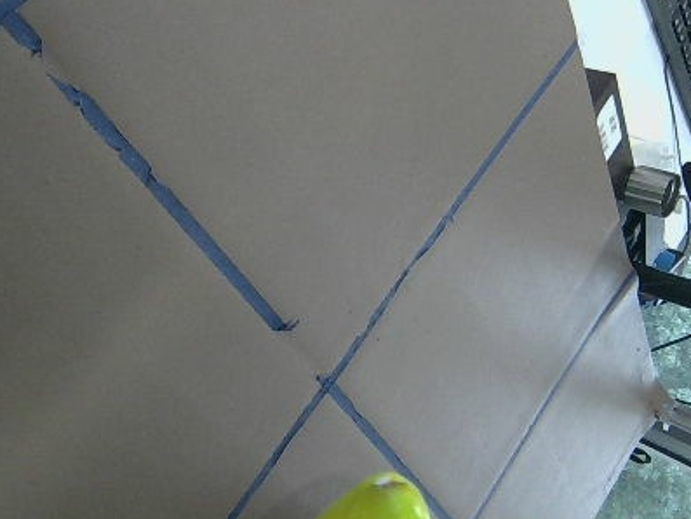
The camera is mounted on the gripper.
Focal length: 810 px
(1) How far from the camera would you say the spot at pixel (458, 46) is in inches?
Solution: About 24.8 inches.
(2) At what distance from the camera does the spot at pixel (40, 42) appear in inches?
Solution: About 14.8 inches.
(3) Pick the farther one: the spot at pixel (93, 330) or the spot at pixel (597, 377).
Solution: The spot at pixel (597, 377).
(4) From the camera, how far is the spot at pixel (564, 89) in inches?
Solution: About 30.9 inches.
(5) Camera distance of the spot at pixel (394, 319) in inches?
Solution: About 27.3 inches.
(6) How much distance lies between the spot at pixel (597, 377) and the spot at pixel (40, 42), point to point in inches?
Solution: About 36.0 inches.
